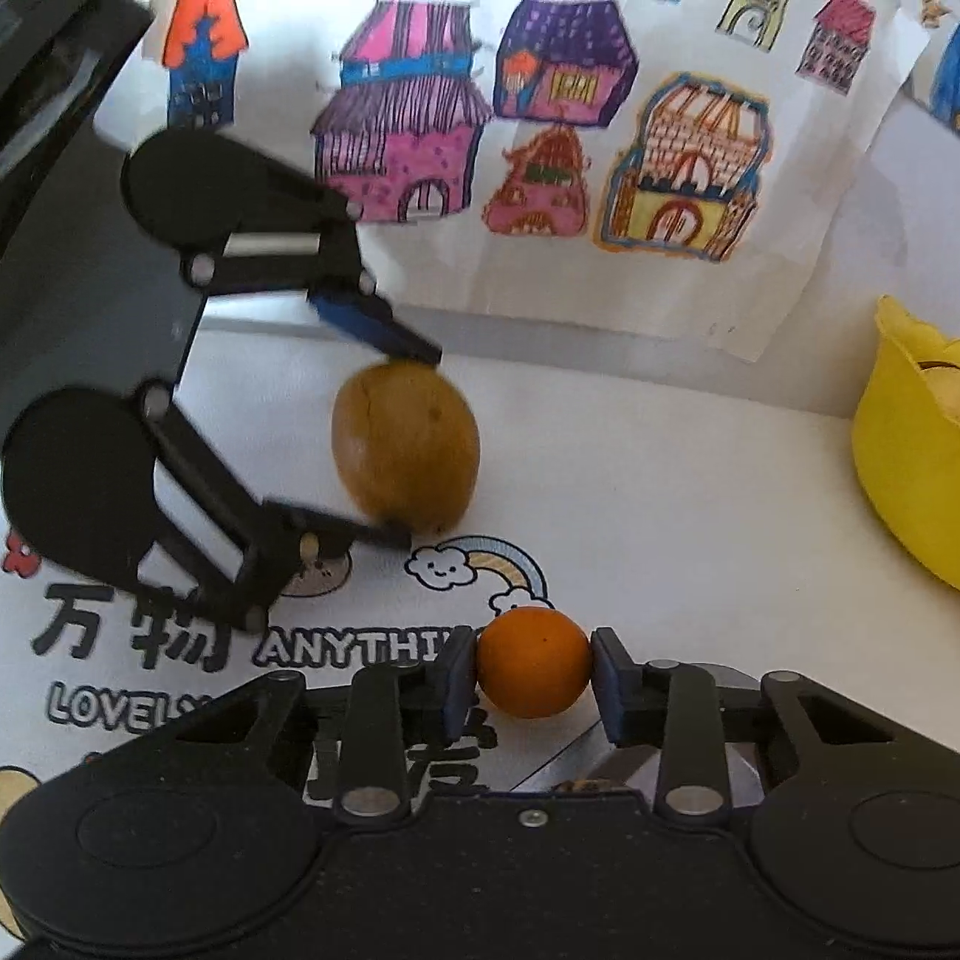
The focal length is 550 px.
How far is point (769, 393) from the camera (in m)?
0.32
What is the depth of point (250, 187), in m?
0.12
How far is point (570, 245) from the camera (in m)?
0.23
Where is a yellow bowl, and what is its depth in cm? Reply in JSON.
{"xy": [948, 511], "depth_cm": 21.4}
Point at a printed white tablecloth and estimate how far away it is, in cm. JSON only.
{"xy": [158, 641], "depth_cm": 14.4}
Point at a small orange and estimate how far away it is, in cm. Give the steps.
Pixel: (535, 671)
Endpoints: (533, 606), (533, 720)
Apparent size = 720 - 606 = 114 px
Actual size ≈ 2.8 cm
Depth = focal length · actual size / apparent size = 550 · 2.8 / 114 = 13.5 cm
